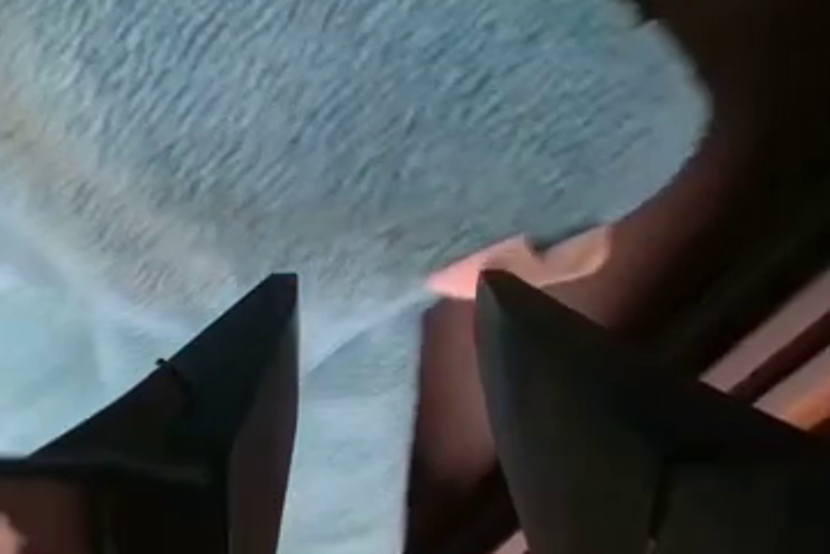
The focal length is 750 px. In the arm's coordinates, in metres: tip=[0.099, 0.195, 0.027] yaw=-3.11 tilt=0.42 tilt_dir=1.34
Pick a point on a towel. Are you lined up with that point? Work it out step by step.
Towel: pixel (77, 35)
Going straight down, the gripper lands at: (389, 218)
Offset right in the image ~ -0.049 m
Offset up in the image ~ 0.026 m
Image right, in the arm's axes = (cos(yaw), sin(yaw)) = (cos(-3.11), sin(-3.11)) = (-1.000, -0.032)
Image up, in the arm's axes = (-sin(yaw), cos(yaw)) = (0.032, -1.000)
Move = offset right * image right + offset up * image up = -0.049 * (-1.000, -0.032) + 0.026 * (0.032, -1.000) = (0.050, -0.024) m
Target = tip + move = (0.099, 0.195) + (0.050, -0.024) = (0.149, 0.171) m
Distance to move = sqrt(0.050**2 + (-0.024)**2) = 0.055 m
Lined up (within 0.02 m)? 0.055 >= 0.02, so no
